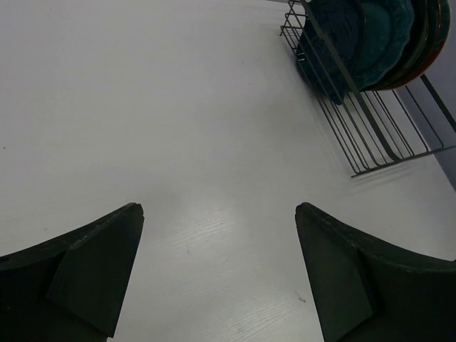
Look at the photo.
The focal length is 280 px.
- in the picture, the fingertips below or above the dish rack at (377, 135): below
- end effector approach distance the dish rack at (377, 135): 272 millimetres
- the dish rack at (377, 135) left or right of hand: right
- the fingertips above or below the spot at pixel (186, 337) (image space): above
